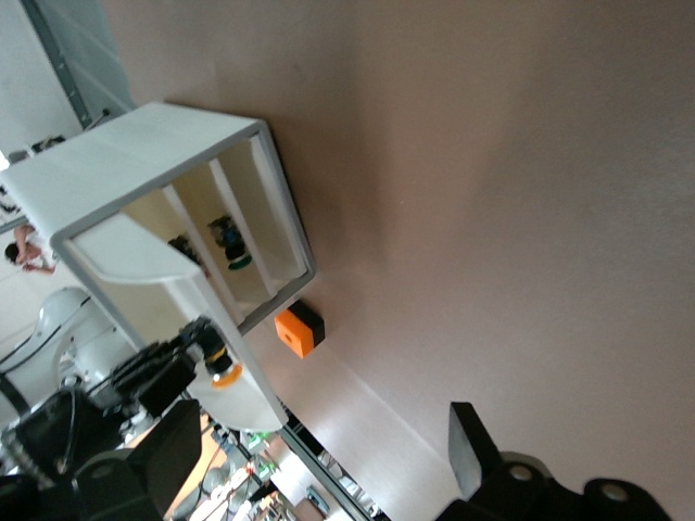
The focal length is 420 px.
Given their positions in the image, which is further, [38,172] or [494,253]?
[38,172]

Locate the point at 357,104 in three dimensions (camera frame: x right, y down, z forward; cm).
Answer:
(0.7, -16.4, 43.0)

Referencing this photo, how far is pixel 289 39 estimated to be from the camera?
448 mm

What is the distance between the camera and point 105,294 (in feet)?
1.582

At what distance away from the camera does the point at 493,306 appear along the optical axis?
1.493 feet

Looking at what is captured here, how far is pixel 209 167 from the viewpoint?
544 millimetres

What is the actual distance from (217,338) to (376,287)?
10.54 inches

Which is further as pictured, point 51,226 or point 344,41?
point 51,226

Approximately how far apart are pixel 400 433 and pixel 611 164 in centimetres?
72.7

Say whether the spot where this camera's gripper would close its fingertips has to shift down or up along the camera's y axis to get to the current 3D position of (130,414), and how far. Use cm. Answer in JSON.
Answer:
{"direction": "down", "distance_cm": 7.5}

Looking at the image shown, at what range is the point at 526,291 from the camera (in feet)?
1.344

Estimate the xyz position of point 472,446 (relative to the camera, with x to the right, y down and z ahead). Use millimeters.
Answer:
(35, 52, 120)

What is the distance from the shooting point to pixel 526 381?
0.488m

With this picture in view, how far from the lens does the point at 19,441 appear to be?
34.6cm

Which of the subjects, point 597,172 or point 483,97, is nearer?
point 597,172

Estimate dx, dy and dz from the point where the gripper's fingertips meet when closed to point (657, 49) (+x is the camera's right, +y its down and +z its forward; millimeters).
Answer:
(185, -185, 74)

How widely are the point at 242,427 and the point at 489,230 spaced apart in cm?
37.4

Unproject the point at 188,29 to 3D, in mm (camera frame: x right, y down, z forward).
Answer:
(-224, -324, 575)

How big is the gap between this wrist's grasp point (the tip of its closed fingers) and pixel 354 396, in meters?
0.828

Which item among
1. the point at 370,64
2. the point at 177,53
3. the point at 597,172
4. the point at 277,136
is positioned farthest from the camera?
the point at 177,53

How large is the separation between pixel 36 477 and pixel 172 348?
14.1 centimetres

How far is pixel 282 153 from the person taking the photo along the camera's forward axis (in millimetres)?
584

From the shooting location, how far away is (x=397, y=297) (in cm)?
58.3

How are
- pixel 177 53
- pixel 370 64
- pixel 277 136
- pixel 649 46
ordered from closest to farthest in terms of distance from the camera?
1. pixel 649 46
2. pixel 370 64
3. pixel 277 136
4. pixel 177 53

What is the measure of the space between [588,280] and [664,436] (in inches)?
7.01

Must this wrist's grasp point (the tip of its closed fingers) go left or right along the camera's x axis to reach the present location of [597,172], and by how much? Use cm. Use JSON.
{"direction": "right", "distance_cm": 18.7}

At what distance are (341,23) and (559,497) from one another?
40.2cm
